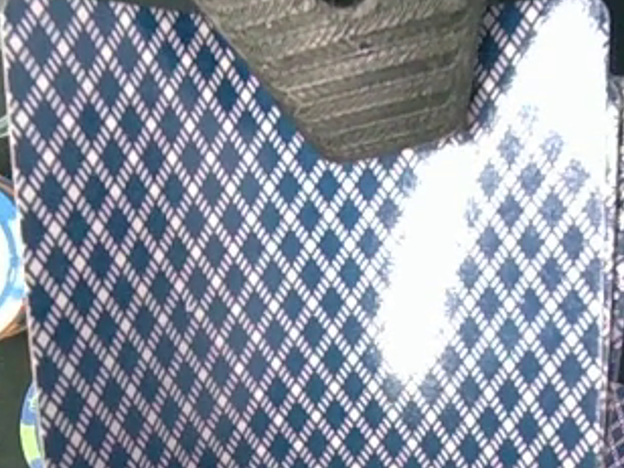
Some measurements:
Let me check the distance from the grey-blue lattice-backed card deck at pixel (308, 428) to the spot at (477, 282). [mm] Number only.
20
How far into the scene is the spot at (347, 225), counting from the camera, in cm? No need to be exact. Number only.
7
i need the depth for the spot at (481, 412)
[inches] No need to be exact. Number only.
3
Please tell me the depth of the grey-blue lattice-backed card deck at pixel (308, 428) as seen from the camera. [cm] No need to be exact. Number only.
7
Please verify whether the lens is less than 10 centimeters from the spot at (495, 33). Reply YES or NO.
YES
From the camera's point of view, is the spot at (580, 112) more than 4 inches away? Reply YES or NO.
NO
